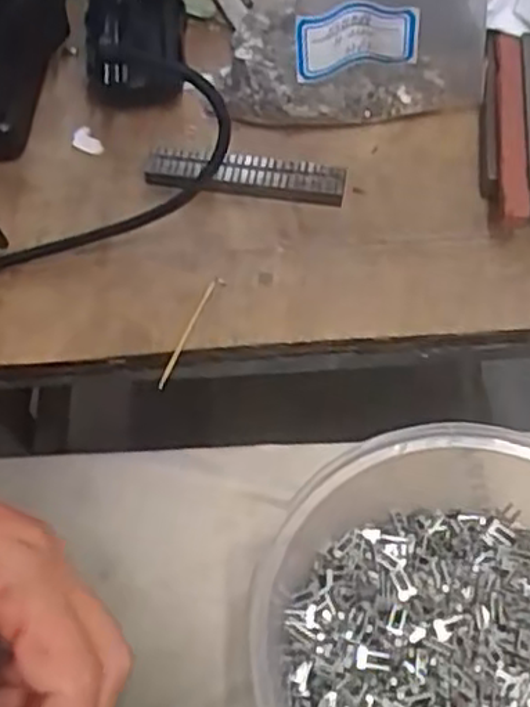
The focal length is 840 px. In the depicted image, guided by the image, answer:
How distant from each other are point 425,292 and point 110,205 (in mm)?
158

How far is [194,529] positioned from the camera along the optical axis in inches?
13.85

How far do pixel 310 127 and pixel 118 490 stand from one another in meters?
0.208

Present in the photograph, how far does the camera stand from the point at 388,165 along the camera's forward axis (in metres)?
0.425

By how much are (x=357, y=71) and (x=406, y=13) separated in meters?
0.059

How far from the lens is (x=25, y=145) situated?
0.428 m

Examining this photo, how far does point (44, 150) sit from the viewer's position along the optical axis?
1.401ft

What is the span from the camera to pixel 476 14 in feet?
1.368

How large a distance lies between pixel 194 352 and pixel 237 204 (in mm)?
85

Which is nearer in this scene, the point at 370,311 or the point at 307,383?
the point at 370,311

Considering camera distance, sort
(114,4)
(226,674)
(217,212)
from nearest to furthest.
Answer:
(226,674) → (217,212) → (114,4)

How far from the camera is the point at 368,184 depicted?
0.416 meters

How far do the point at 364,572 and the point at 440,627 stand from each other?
32 millimetres

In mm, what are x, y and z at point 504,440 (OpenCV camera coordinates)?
(84, 30, 301)

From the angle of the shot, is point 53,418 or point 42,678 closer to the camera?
point 42,678

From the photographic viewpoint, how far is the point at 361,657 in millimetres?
286

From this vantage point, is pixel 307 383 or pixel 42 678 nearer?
pixel 42 678

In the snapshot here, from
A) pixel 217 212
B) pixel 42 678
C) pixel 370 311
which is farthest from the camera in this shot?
pixel 217 212

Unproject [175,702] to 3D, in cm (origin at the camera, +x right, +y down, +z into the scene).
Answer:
(-3.3, 12.8, 32.5)

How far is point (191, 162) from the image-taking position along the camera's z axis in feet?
1.349

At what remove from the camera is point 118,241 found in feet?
1.294

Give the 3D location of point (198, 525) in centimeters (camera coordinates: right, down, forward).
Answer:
(-2.7, 7.0, 35.3)

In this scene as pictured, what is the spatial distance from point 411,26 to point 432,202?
0.279ft
